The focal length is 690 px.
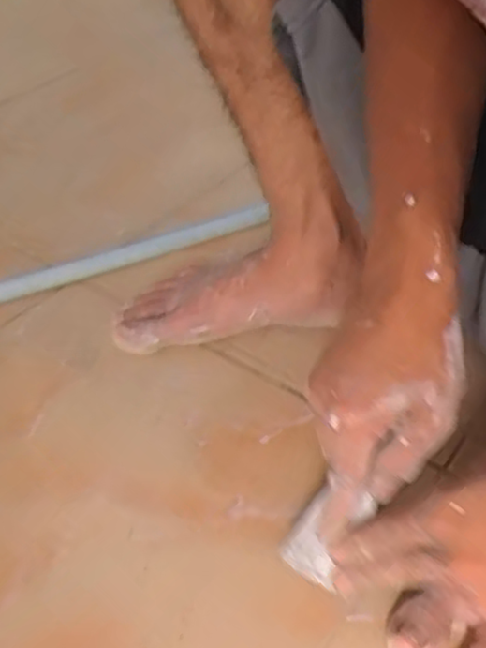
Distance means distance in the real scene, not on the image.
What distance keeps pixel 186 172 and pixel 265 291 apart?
0.32 meters

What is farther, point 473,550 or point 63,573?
point 63,573

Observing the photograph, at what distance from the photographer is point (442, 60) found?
0.41 m

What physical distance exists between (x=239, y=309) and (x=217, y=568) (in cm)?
22.9

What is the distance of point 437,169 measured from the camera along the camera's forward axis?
0.40m

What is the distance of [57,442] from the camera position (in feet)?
1.78

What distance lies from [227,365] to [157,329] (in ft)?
0.22

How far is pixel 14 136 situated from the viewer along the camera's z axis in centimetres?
94.6

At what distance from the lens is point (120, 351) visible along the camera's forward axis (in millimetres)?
608

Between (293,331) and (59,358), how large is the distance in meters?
0.21

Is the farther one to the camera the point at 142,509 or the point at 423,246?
the point at 142,509

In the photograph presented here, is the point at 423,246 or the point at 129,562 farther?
the point at 129,562

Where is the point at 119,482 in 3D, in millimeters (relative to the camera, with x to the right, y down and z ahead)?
(-93, 119, 513)

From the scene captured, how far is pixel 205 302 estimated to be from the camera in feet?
1.99

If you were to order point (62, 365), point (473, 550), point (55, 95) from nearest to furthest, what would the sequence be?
point (473, 550), point (62, 365), point (55, 95)

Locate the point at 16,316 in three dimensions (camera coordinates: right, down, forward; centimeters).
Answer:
(-21.4, -0.7, 65.1)

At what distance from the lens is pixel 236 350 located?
2.012 feet

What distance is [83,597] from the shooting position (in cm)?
44.1

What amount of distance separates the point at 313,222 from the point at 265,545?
10.40 inches

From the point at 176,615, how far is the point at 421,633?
0.15 metres

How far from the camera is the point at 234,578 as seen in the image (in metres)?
0.45

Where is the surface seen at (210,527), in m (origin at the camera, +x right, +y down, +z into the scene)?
(-0.023, 0.143, 0.478)

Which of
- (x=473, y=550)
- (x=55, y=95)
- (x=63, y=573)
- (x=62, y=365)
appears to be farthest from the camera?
(x=55, y=95)
